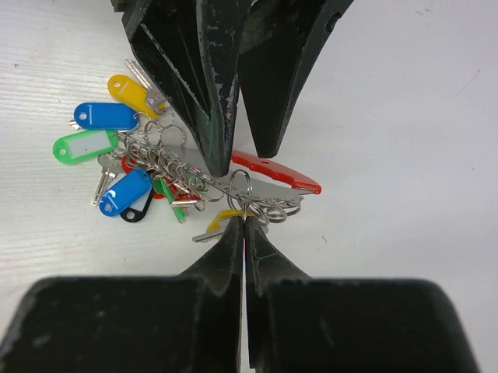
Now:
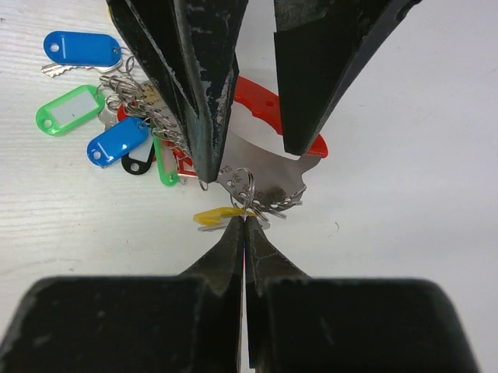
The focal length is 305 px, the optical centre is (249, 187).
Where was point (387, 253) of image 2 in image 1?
[376, 266]
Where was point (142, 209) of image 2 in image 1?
[138, 229]
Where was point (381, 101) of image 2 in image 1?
[357, 123]
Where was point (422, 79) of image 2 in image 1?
[393, 102]
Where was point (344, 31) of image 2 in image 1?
moved
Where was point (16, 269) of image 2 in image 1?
[19, 289]
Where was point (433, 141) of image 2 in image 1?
[410, 158]
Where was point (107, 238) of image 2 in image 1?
[106, 257]
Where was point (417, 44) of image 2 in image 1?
[386, 72]
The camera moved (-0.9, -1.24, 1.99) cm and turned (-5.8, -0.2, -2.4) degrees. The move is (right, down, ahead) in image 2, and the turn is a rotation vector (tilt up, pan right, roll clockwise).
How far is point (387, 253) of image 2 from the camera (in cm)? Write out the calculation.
In image 1: (376, 266)
Lens distortion: small
Corrected for the turn = (376, 266) rotated by (5.8, 0.2, 2.4) degrees = (372, 239)
Parallax in x = 372 - 387 = -15 px
Pixels from centre = 372 - 249 = 123 px
Depth = (focal length · move right - pixels from centre · move ahead) / parallax = (305 · (-0.9) - 123 · 1.99) / (-15) = (-274.5 - 244.77) / (-15) = -519.27 / (-15) = 34.6 cm
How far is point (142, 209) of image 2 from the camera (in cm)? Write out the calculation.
In image 1: (138, 229)
Lens distortion: small
Corrected for the turn = (138, 229) rotated by (5.8, 0.2, 2.4) degrees = (139, 193)
Parallax in y = 193 - 209 = -16 px
Pixels from centre = 193 - 187 = 6 px
Depth = (focal length · move down - pixels from centre · move ahead) / parallax = (305 · (-1.24) - 6 · 1.99) / (-16) = (-378.2 - 11.94) / (-16) = -390.14 / (-16) = 24.4 cm
